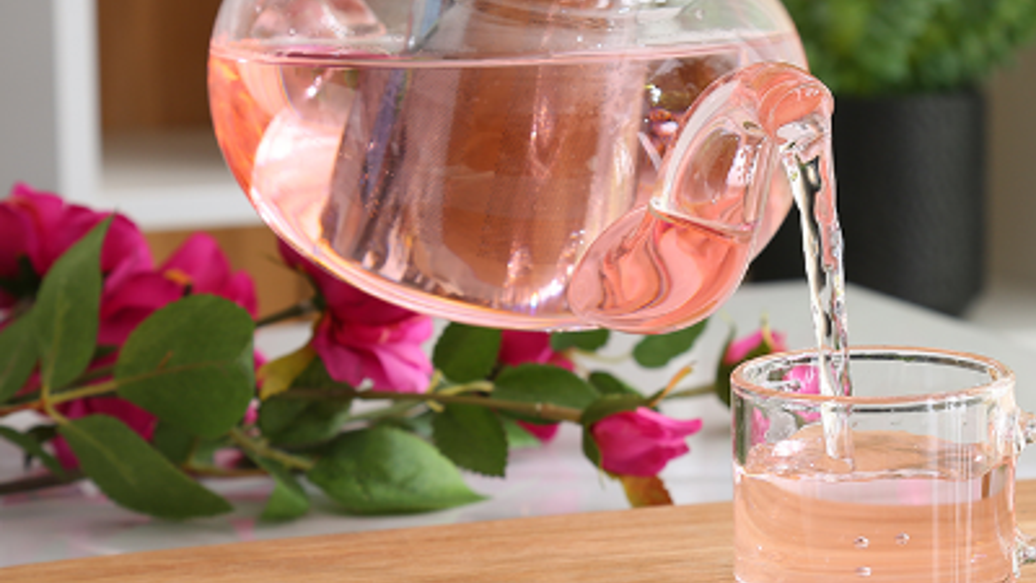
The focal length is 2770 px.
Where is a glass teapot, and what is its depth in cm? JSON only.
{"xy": [516, 73], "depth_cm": 57.1}
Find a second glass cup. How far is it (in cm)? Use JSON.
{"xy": [894, 493], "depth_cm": 55.9}
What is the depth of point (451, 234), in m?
0.57
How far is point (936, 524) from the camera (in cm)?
56.1
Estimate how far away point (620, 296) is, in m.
0.57
